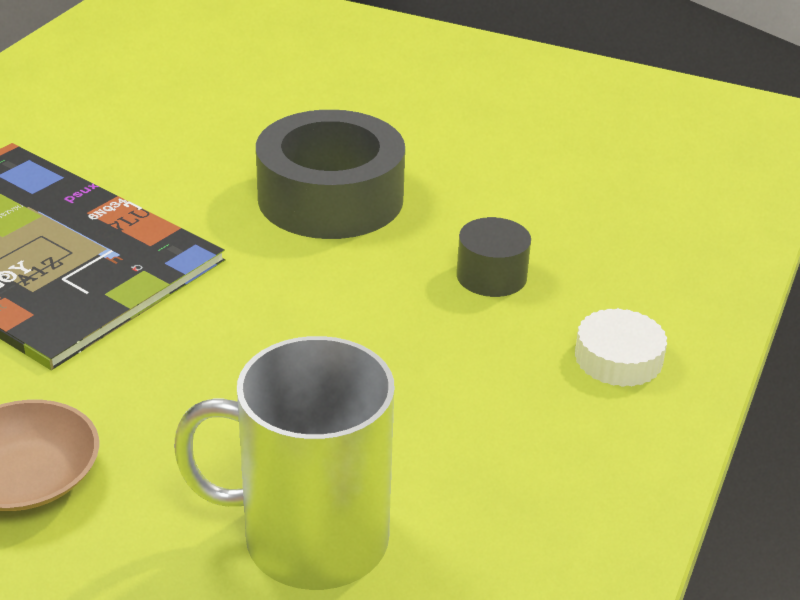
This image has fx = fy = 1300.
The mug at <306, 478> — depth?
[1] 1834 mm
[2] 393 mm
[3] 1098 mm
[4] 657 mm

[4]

distance from the cap at <620, 347> to the mug at <306, 478>?
[1] 453 mm
[2] 282 mm

[2]

The cap at <620, 347> — depth?
[1] 606 mm
[2] 854 mm

[2]

distance camera the surface at <22, 191>
[1] 1003 mm
[2] 1587 mm

[1]

Can you tell how far the surface at <39, 236> is from the camera?
[1] 1479 mm
[2] 398 mm
[3] 955 mm
[4] 616 mm

[3]

